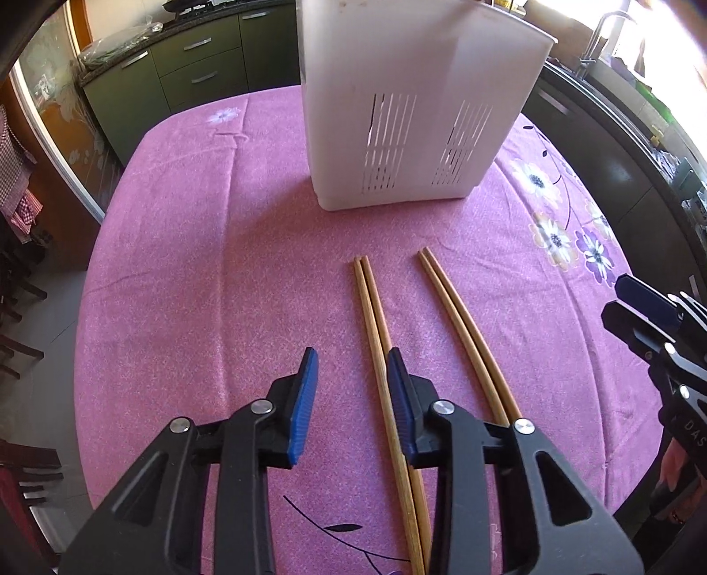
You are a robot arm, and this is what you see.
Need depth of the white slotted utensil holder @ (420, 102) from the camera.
Depth: 11.4 centimeters.
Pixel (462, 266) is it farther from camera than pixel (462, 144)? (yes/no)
yes
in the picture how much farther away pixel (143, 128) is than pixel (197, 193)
Roughly 77.1 centimeters.
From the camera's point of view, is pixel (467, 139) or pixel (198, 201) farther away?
Pixel (198, 201) is deeper.
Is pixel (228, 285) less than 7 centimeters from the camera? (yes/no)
no
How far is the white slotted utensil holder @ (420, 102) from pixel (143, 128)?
165.7 centimeters or so.
